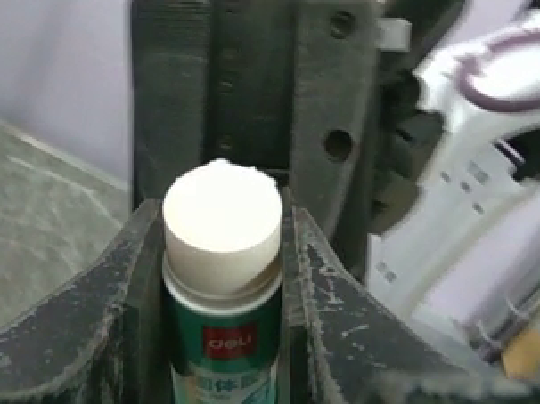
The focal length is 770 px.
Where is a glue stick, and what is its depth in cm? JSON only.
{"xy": [221, 203], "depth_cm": 11.3}
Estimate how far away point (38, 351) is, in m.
0.08
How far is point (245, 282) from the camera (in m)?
0.10
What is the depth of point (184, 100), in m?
0.20
